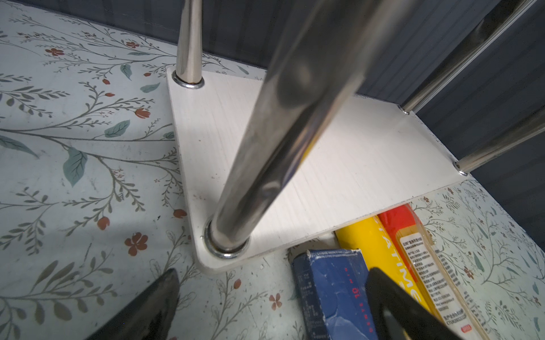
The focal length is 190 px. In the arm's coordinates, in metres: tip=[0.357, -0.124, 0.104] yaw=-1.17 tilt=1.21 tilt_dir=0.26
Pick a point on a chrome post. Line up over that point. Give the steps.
Chrome post: at (324, 59)
Going straight down, the gripper lands at: (230, 308)
Error right in the picture ≈ -0.024 m (measured in the arm's xy plane; from this camera angle, the point appears right of the landing spot)
Error up in the picture ≈ 0.016 m
Picture right, in the arm's axes = (cos(yaw), sin(yaw)) = (cos(-1.17), sin(-1.17)) = (0.390, -0.921)
Picture up, in the arm's axes = (-sin(yaw), cos(yaw)) = (0.921, 0.390)
Move = error right × picture right + error up × picture up = -0.024 × (0.390, -0.921) + 0.016 × (0.921, 0.390) = (0.005, 0.028) m
Goal = tip + move = (0.357, -0.124) + (0.005, 0.028) = (0.362, -0.096) m
Distance to move = √(0.005² + 0.028²) = 0.028 m
Lined up before the move (within 0.02 m)? 0.028 ≥ 0.02, so no
